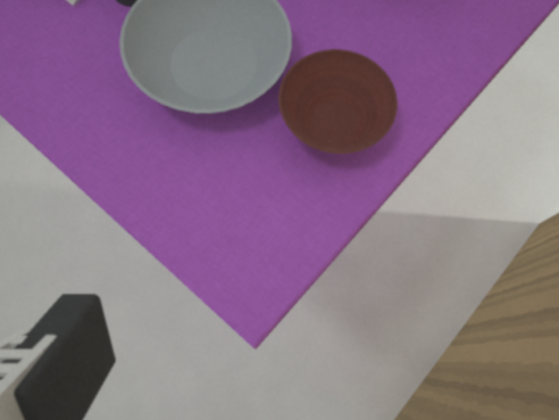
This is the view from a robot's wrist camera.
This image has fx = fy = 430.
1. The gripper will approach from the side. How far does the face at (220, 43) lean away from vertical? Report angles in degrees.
90
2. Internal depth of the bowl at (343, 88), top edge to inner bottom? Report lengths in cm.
3.1
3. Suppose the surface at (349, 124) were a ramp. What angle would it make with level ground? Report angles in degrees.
0
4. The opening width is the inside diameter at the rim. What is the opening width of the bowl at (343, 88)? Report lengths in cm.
9.4
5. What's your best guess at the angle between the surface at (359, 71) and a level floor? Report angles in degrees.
52
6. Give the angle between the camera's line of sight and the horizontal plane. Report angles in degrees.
70
